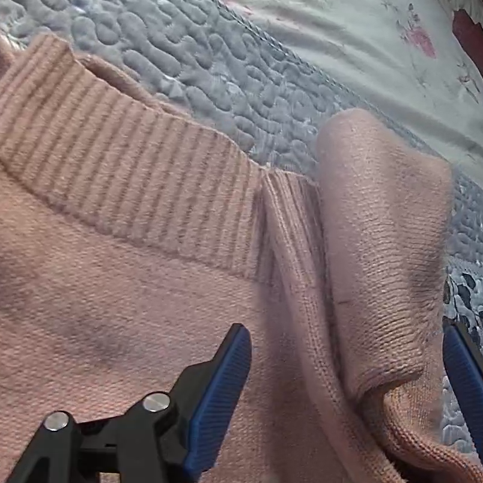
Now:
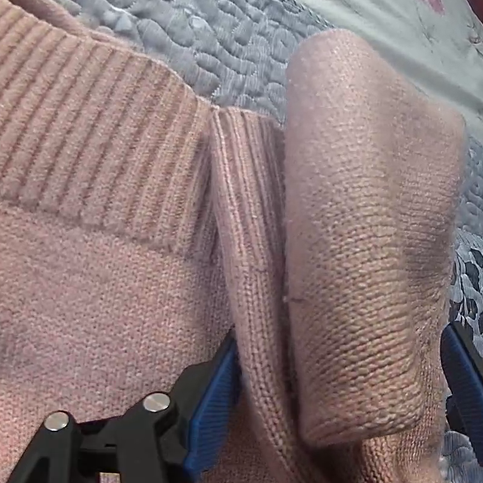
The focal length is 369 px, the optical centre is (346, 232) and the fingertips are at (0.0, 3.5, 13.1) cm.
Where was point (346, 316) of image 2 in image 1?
[375, 309]
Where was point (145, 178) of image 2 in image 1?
[222, 223]
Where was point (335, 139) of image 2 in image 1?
[360, 199]
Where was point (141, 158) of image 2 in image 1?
[218, 209]
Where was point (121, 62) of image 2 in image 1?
[194, 134]
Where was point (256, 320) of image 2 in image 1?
[313, 319]
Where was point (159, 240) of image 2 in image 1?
[235, 268]
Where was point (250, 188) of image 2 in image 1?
[299, 231]
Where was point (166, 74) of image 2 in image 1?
[228, 144]
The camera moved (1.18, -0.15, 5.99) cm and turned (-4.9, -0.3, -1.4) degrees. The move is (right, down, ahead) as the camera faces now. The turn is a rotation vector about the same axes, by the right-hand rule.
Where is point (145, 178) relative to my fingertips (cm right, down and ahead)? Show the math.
Same point in image 1: (222, 223)
Lens distortion: too large to triangulate
Depth ≈ 12.1 cm
Right of the camera ≈ -7.4 cm
Down from the camera ≈ -2.0 cm
From the fingertips = (right, down, depth) − fingertips = (-7.4, -2.0, 12.1) − (0.0, 3.5, 13.1) = (-7.4, -5.5, -1.0) cm
Between the fingers? no
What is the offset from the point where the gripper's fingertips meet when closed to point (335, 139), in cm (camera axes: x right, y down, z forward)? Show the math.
Same point in image 1: (360, 199)
Lens distortion: small
With the camera's turn undone = (360, 199) rotated by (4.9, 0.3, 1.4) degrees = (363, 167)
Parallax in x = 363 − 335 = 28 px
Pixels from centre = 363 − 346 = 17 px
Depth = (focal length × move right − pixels from centre × move ahead) / parallax = (369 × 1.18 − 17 × 5.99) / 28 = (435.42 − 101.83) / 28 = 333.59 / 28 = 11.9 cm
Right of the camera = (x − centre x) × depth / focal length = (335 − 346) × 11.9 / 369 = -0.4 cm
Down from the camera = (y − centre y) × depth / focal length = (139 − 232) × 11.9 / 369 = -3.0 cm
From the fingertips = (right, down, depth) − fingertips = (-0.4, -3.0, 11.9) − (0.0, 3.5, 13.1) = (-0.4, -6.5, -1.2) cm
Between the fingers? no
